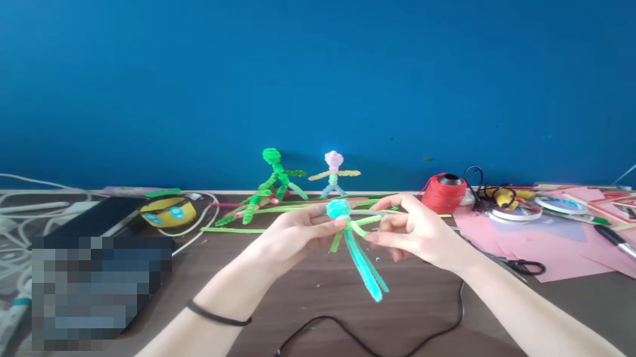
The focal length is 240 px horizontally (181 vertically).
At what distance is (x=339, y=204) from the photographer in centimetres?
26.2

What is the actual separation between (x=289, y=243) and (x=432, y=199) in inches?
12.17

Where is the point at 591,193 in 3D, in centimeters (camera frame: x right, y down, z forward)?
(59.0, 3.4, 41.9)

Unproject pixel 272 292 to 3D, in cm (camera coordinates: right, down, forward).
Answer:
(-5.8, 19.4, 29.7)

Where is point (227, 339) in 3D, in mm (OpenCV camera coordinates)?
(-78, 183, 198)

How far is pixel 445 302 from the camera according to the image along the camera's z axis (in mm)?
260

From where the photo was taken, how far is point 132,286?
33.6 cm

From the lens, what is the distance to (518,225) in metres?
0.373

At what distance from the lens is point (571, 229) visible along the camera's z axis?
35.1 cm

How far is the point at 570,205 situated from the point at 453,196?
0.936ft

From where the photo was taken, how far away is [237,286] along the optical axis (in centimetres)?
20.4

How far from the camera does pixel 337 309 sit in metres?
0.267

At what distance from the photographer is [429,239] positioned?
0.200 meters

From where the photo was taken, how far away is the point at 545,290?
265mm
